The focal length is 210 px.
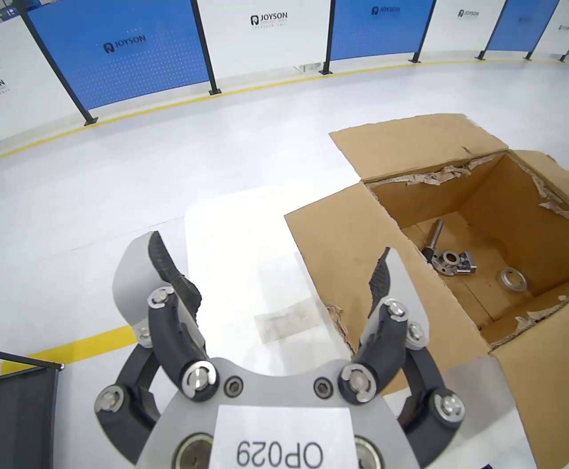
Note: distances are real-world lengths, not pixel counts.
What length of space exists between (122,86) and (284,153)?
1.93 meters

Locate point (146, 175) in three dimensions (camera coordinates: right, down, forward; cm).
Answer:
(-97.2, -48.7, 158.0)

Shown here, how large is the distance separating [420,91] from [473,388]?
9.851 feet

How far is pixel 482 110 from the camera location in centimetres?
201.0

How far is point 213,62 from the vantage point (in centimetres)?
218.4

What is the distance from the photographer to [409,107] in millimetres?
2036

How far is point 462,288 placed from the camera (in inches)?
14.31

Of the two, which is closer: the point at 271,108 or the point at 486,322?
the point at 486,322

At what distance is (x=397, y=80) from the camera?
2.41 meters

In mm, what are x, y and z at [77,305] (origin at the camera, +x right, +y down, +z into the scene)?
(-1007, 336, 1023)

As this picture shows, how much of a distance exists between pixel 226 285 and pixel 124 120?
103.78 inches

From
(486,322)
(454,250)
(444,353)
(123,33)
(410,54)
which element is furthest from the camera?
(410,54)

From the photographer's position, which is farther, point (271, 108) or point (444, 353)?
point (271, 108)

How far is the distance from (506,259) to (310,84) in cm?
271.0

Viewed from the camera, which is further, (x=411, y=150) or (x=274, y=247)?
(x=274, y=247)

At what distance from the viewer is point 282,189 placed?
1.720ft

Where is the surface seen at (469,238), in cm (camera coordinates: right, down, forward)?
(40.2, -0.3, 42.3)

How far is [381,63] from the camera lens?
8.871ft

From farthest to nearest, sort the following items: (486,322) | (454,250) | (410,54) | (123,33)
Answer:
1. (410,54)
2. (123,33)
3. (454,250)
4. (486,322)

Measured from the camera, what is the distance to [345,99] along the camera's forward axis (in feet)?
7.06

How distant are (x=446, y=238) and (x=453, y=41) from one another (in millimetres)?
4183

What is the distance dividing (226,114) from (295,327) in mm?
2253

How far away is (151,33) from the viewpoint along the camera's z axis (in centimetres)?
183.8
